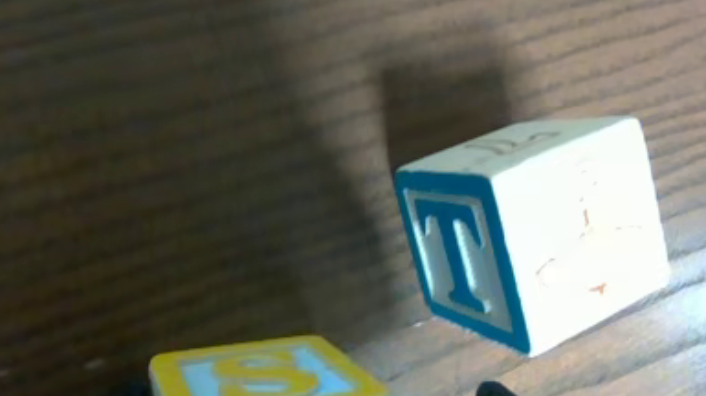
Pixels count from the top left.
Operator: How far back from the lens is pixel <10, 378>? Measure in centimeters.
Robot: About 8.7cm
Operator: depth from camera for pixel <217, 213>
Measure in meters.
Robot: About 0.099m
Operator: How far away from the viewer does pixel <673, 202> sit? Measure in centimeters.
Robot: About 14.9cm
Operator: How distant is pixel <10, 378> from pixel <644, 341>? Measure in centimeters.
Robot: About 13.6cm
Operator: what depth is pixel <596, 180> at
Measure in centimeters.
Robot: About 9.8cm
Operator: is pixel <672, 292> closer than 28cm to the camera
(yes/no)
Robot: Yes
